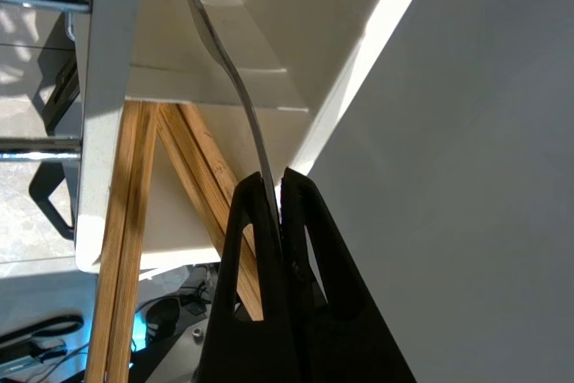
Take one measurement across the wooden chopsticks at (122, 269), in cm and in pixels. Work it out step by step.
Physical span ≈ 1.5 cm
Edge pixels: (100, 267), (139, 272)
Apparent span = √((139 - 100)² + (272 - 267)²) = 39 px
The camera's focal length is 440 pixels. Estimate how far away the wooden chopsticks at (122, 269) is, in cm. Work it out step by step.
Distance = focal length · physical span / apparent span = 440 · 1.5 / 39 = 16.9 cm
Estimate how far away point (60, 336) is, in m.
1.446
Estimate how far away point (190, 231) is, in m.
0.190
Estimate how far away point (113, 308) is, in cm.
16.4
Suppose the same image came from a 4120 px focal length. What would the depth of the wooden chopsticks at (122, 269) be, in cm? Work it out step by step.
Distance = focal length · physical span / apparent span = 4120 · 1.5 / 39 = 158.5 cm
